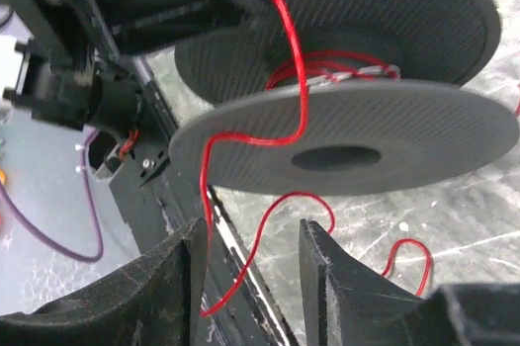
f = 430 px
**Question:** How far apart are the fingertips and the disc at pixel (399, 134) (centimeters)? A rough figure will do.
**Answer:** 10 cm

